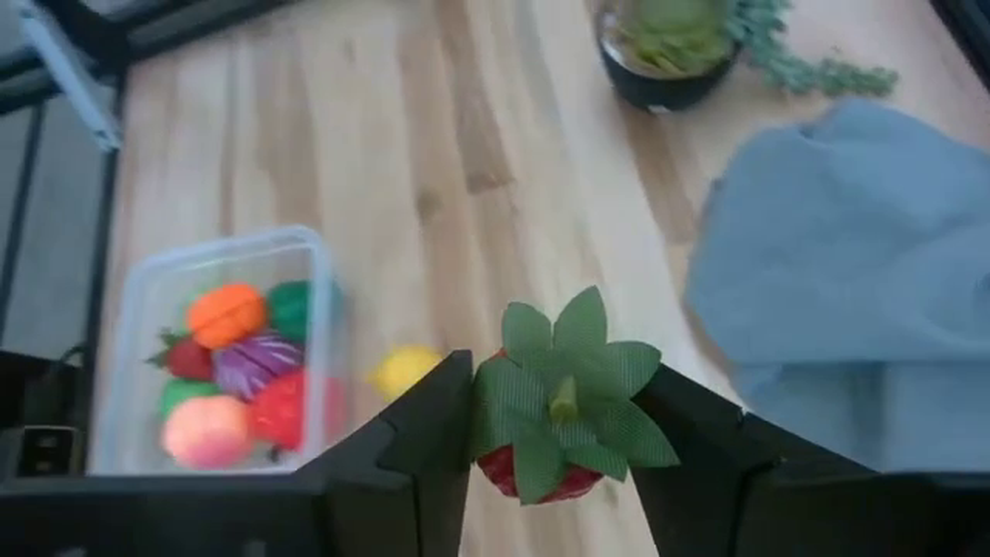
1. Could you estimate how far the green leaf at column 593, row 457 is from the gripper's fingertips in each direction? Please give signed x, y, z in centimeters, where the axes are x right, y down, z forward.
[0.5, 1.0, -2.6]
